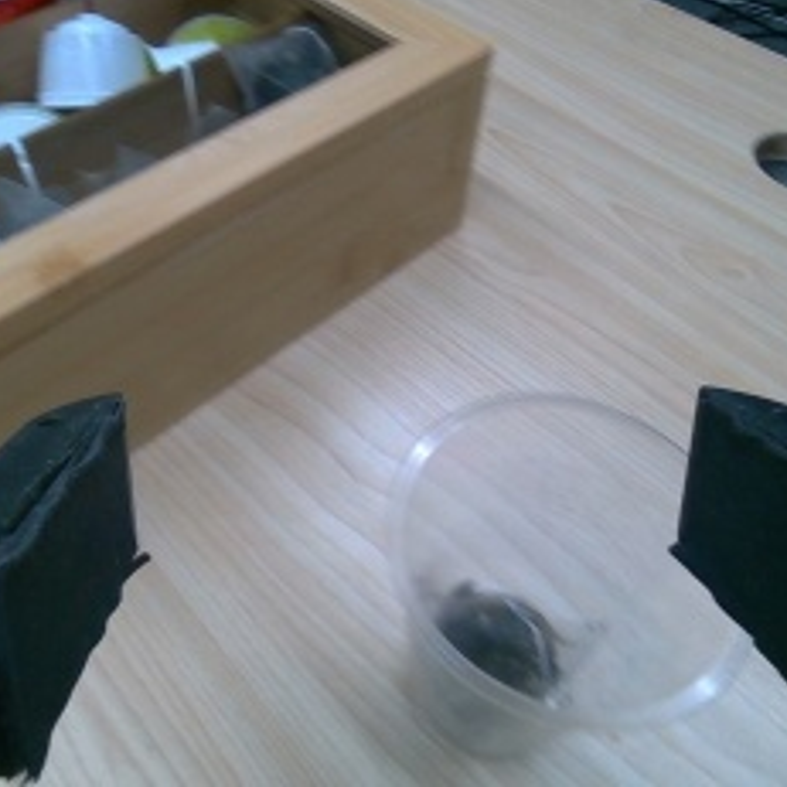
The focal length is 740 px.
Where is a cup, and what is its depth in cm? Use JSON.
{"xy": [93, 52], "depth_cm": 28.4}
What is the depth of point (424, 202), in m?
0.298
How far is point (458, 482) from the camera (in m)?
0.183
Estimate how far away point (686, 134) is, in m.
0.378
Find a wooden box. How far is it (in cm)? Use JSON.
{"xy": [144, 294], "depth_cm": 21.6}
